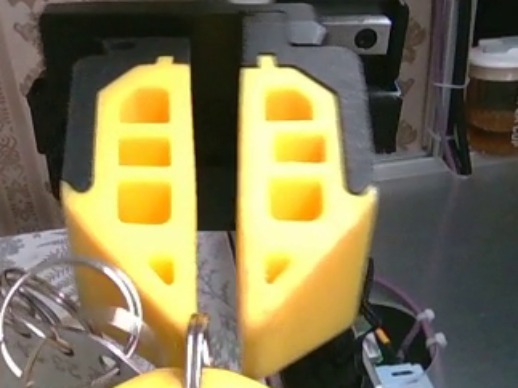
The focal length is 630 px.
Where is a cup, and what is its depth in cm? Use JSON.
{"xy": [504, 76], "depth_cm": 73.9}
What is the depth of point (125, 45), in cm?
15.3
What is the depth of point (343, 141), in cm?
12.5
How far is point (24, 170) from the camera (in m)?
0.799
